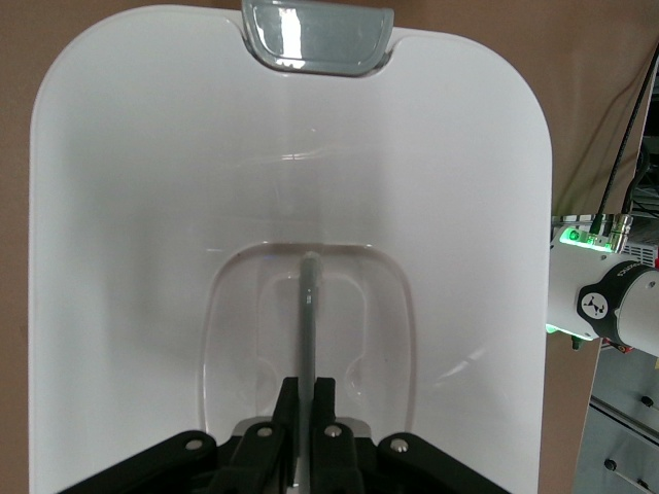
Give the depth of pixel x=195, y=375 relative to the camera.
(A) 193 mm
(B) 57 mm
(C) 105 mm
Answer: (A) 193 mm
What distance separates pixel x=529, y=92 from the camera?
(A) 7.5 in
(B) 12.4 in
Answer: (A) 7.5 in
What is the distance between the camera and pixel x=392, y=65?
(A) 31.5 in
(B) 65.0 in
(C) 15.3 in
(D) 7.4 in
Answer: (D) 7.4 in
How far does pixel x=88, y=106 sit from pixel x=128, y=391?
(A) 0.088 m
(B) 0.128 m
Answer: (B) 0.128 m
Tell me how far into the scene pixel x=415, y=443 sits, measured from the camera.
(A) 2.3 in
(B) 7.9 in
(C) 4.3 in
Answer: (C) 4.3 in
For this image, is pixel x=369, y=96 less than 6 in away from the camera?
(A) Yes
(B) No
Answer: (B) No
